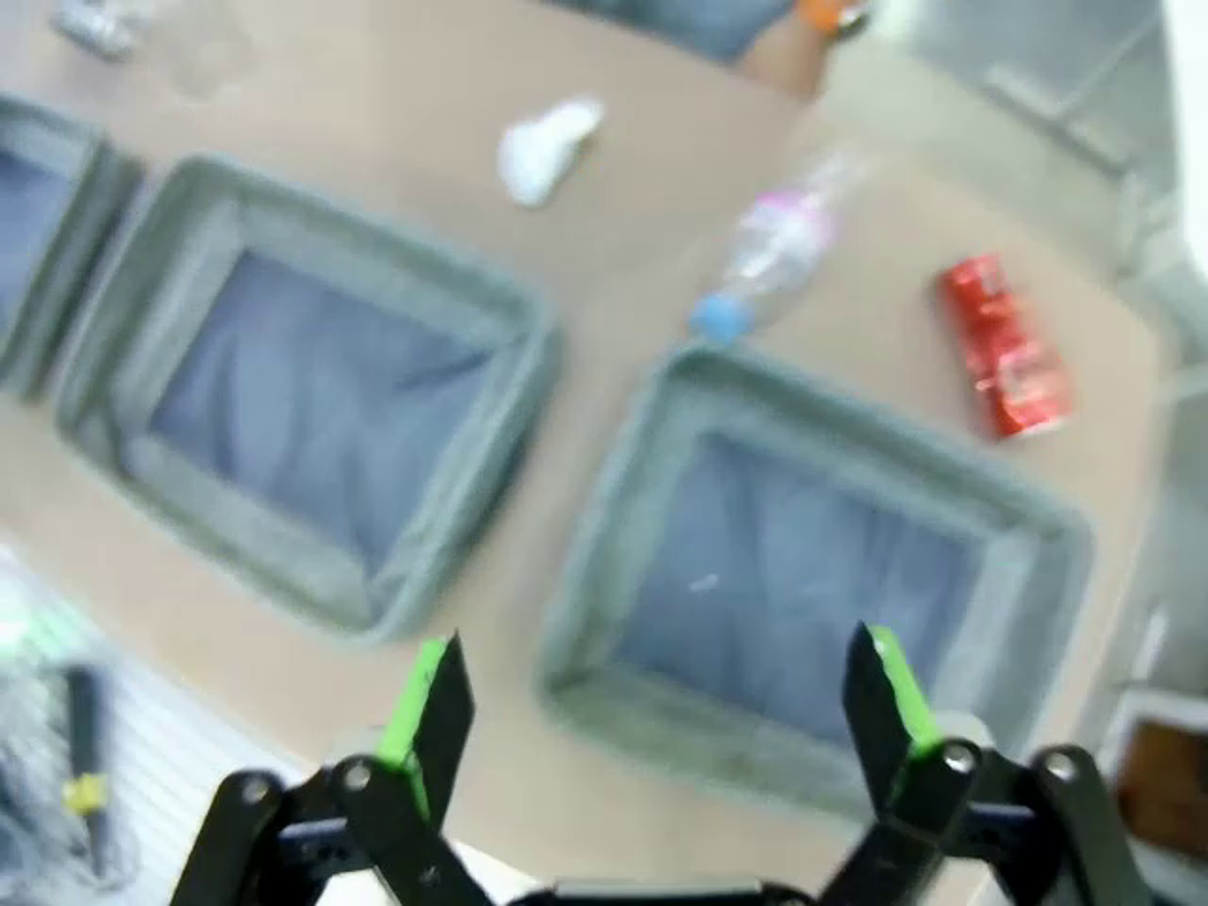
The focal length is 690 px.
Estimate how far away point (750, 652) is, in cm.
41.4
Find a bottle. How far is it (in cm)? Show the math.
Position in the image: (786, 231)
Endpoints: (739, 220), (812, 271)
Size in pixels = sqrt((812 - 739)**2 + (271 - 220)**2) = 89 px
Physical size ~ 5.6 cm
Depth = focal length * physical size / size in pixels = 690 * 5.6 / 89 = 43.4 cm
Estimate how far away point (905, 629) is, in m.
0.42
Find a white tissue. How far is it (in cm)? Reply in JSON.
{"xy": [538, 150], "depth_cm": 41.8}
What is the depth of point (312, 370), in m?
0.43
